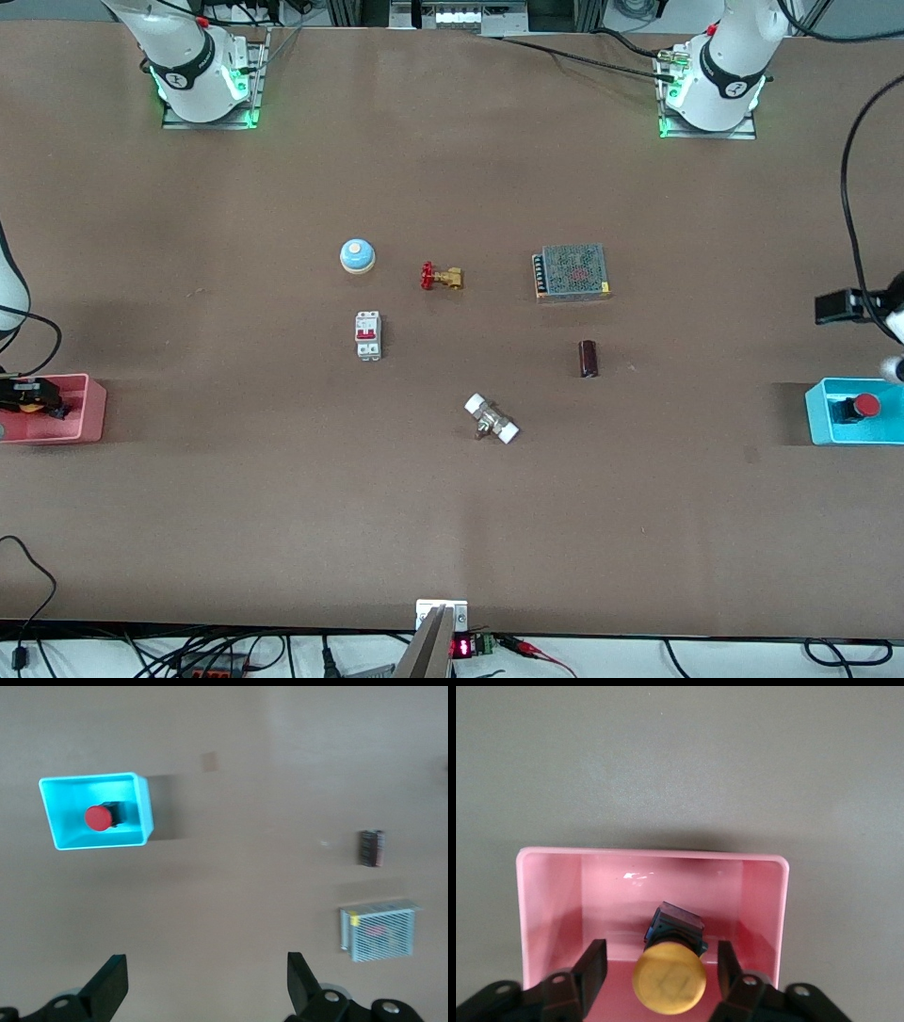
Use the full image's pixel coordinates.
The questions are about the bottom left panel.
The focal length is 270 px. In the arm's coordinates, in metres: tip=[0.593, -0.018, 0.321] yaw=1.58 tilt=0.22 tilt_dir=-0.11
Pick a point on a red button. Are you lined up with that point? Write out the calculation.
Red button: at (98, 817)
Spot straight below the gripper: (225, 834)
Offset right in the image ≈ -0.183 m
Offset up in the image ≈ 0.047 m
Image right, in the arm's axes = (cos(yaw), sin(yaw)) = (cos(1.58), sin(1.58)) = (-0.009, 1.000)
Image up, in the arm's axes = (-sin(yaw), cos(yaw)) = (-1.000, -0.009)
Move = offset right * image right + offset up * image up = -0.183 * (-0.009, 1.000) + 0.047 * (-1.000, -0.009) = (-0.045, -0.183) m
New position = tip + move = (0.593, -0.018) + (-0.045, -0.183) = (0.548, -0.201) m
Length of the move = sqrt((-0.045)^2 + (-0.183)^2) = 0.188 m
Lined up (within 0.02 m)? 0.188 >= 0.02, so no
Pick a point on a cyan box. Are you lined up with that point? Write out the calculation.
Cyan box: at (143, 805)
Spot straight below the gripper: (225, 834)
Offset right in the image ≈ -0.123 m
Offset up in the image ≈ 0.060 m
Image right, in the arm's axes = (cos(yaw), sin(yaw)) = (cos(1.58), sin(1.58)) = (-0.009, 1.000)
Image up, in the arm's axes = (-sin(yaw), cos(yaw)) = (-1.000, -0.009)
Move = offset right * image right + offset up * image up = -0.123 * (-0.009, 1.000) + 0.060 * (-1.000, -0.009) = (-0.059, -0.124) m
New position = tip + move = (0.593, -0.018) + (-0.059, -0.124) = (0.534, -0.142) m
Length of the move = sqrt((-0.059)^2 + (-0.124)^2) = 0.137 m
Lined up (within 0.02 m)? 0.137 >= 0.02, so no
